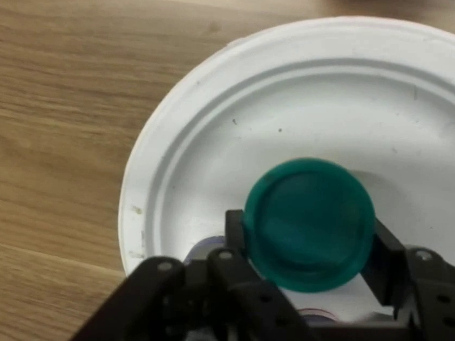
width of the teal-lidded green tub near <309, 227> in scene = 4.9 centimeters
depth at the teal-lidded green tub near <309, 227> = 15.2 centimeters
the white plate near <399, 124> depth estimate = 17.9 centimeters
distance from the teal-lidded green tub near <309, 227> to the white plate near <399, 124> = 6.9 centimeters
